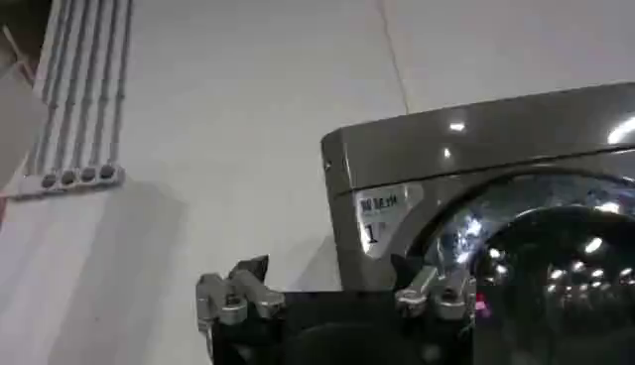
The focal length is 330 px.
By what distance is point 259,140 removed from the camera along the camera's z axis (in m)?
1.60

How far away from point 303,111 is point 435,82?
681 millimetres

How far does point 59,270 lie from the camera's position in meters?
1.41

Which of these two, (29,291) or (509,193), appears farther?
(29,291)

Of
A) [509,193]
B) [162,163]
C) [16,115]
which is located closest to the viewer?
[509,193]

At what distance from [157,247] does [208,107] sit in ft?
2.46

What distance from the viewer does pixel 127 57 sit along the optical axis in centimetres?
191.3

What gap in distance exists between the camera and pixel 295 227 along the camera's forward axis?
4.627 ft

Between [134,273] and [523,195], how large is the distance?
1.45 meters

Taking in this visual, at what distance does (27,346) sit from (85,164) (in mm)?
815

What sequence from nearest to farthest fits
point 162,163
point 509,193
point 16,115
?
1. point 509,193
2. point 16,115
3. point 162,163

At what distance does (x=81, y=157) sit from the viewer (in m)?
1.65

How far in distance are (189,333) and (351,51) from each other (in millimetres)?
1575

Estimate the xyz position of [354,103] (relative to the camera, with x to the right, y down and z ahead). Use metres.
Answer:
(0.182, -0.418, 1.648)

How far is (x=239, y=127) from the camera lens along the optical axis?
64.68 inches

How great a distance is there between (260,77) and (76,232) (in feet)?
3.79

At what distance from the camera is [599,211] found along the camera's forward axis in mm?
516

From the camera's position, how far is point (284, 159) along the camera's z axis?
1.55m

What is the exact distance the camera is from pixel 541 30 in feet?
5.67

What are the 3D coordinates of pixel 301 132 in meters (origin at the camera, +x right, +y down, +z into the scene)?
(-0.084, -0.266, 1.604)

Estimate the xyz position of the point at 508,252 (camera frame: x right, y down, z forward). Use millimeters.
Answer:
(317, 110, 543)

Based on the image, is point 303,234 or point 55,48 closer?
point 303,234
